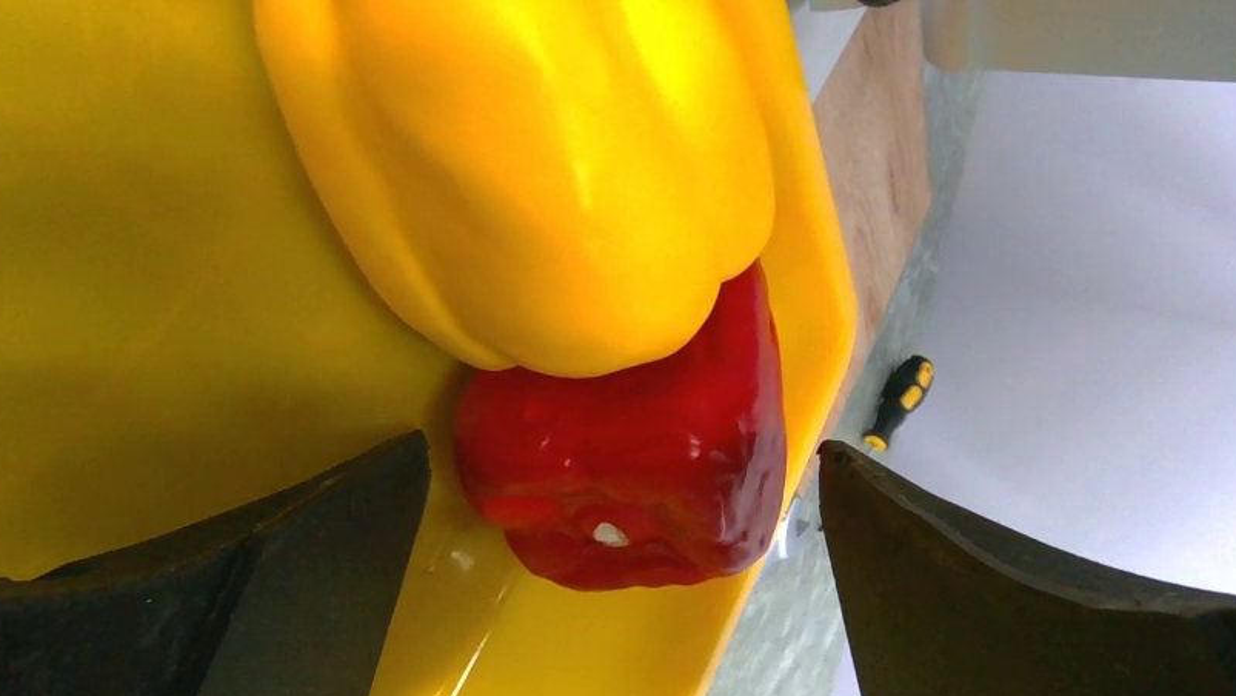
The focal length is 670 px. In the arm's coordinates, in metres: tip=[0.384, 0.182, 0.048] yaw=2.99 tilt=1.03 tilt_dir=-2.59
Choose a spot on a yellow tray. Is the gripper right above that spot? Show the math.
Yellow tray: at (200, 365)
Where the gripper would land: (615, 450)
Offset right in the image ≈ -0.066 m
Offset up in the image ≈ 0.027 m
Image right, in the arm's axes = (cos(yaw), sin(yaw)) = (cos(2.99), sin(2.99)) = (-0.989, 0.151)
Image up, in the arm's axes = (-sin(yaw), cos(yaw)) = (-0.151, -0.989)
Move = offset right × image right + offset up × image up = -0.066 × (-0.989, 0.151) + 0.027 × (-0.151, -0.989) = (0.061, -0.037) m
Target = tip + move = (0.384, 0.182) + (0.061, -0.037) = (0.445, 0.145) m
Length of the move = √(0.061² + (-0.037)²) = 0.071 m
Lined up (within 0.02 m)? 0.071 ≥ 0.02, so no
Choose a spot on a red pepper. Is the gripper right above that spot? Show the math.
Red pepper: at (622, 465)
Where the gripper would land: (615, 450)
Offset right in the image ≈ -0.014 m
Offset up in the image ≈ 0.005 m, ignoring height (the point only appears below the landing spot because of the viewpoint)
Image right, in the arm's axes = (cos(yaw), sin(yaw)) = (cos(2.99), sin(2.99)) = (-0.989, 0.151)
Image up, in the arm's axes = (-sin(yaw), cos(yaw)) = (-0.151, -0.989)
Move = offset right × image right + offset up × image up = -0.014 × (-0.989, 0.151) + 0.005 × (-0.151, -0.989) = (0.013, -0.007) m
Target = tip + move = (0.384, 0.182) + (0.013, -0.007) = (0.397, 0.175) m
Length of the move = √(0.013² + (-0.007)²) = 0.015 m
Lined up (within 0.02 m)? 0.015 < 0.02, so yes
